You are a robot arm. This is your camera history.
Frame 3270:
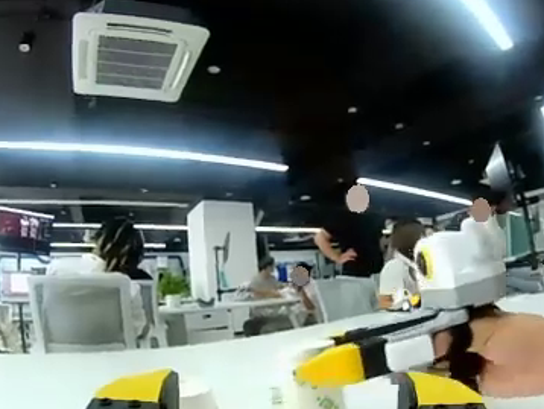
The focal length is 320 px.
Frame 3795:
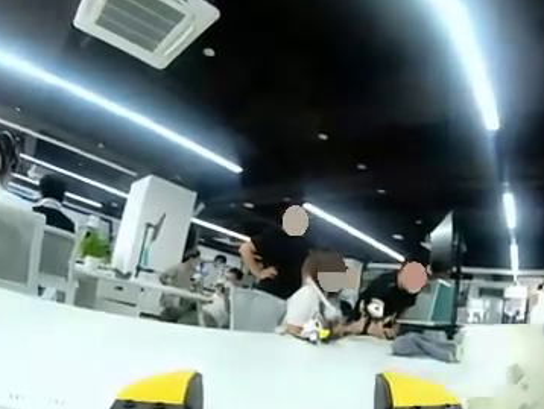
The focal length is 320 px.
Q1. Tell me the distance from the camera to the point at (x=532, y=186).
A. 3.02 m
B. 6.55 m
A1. A

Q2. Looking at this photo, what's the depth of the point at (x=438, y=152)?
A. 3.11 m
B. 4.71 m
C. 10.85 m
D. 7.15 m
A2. A

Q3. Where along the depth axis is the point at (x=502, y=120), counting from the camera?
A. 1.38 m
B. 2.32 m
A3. B

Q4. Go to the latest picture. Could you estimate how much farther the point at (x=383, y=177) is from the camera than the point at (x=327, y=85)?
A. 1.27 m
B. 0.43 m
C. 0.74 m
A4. A

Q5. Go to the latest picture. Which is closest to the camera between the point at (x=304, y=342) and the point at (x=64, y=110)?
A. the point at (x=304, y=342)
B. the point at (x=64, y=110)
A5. A

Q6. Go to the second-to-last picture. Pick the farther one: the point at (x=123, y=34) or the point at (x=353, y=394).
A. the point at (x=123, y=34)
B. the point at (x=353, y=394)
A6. A

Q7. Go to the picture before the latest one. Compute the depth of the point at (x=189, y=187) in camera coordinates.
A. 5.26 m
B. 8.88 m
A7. A

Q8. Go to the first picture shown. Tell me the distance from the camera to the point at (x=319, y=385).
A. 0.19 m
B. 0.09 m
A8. A

